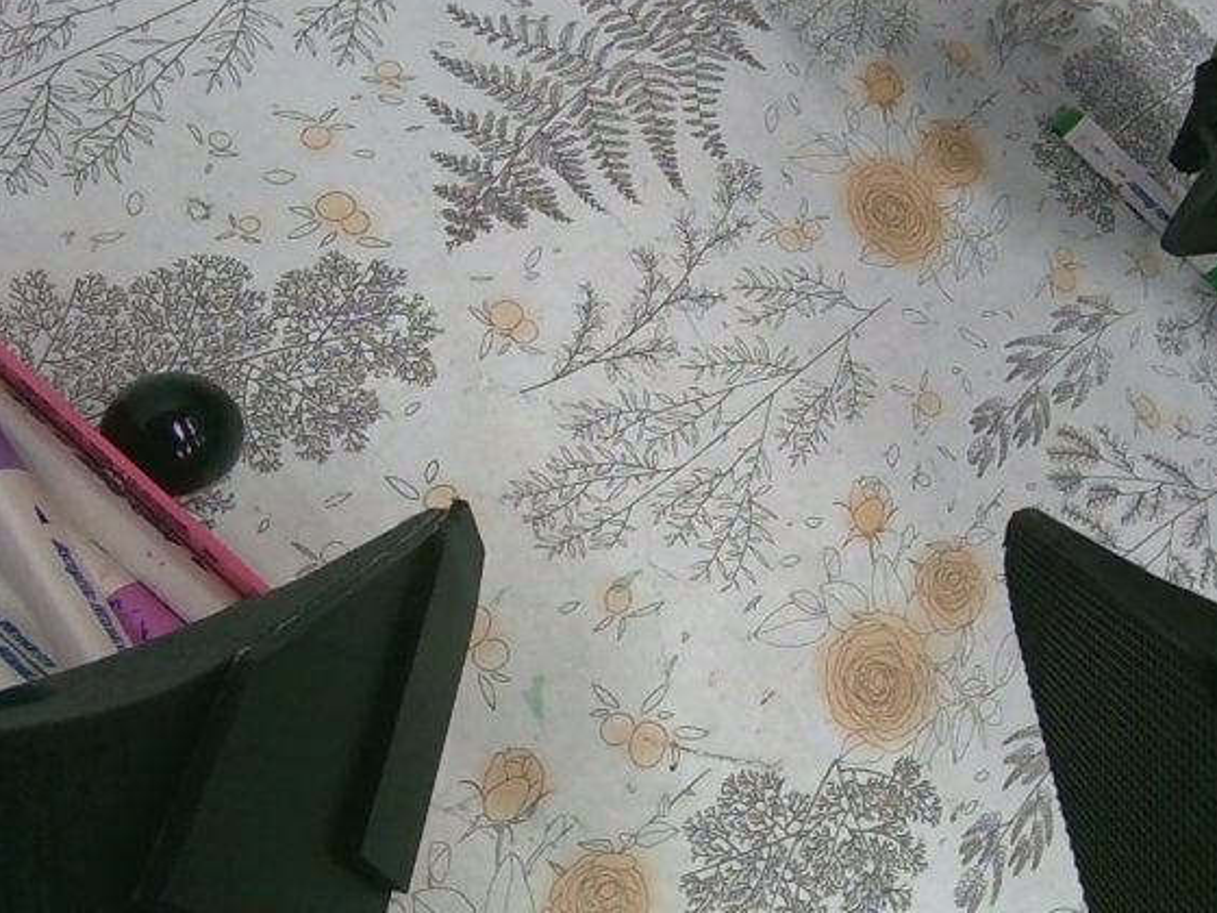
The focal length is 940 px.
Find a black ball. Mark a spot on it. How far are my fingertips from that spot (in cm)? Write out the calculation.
Where the fingertips would meet: at (736, 519), depth ≈ 14.9 cm
Black ball: at (172, 424), depth ≈ 22.0 cm
Forward = object depth - fingertip depth = 22.0 - 14.9 = 7.1 cm
Right of the fingertips ≈ -13.5 cm
Down from the fingertips ≈ -1.3 cm
Distance = sqrt(forward^2 + right^2 + down^2) = sqrt(7.1^2 + (-13.5)^2 + (-1.3)^2) = 15.3 cm
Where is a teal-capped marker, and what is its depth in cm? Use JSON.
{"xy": [1094, 146], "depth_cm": 39.8}
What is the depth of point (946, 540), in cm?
32.2
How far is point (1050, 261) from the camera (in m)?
0.377
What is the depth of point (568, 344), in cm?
29.6
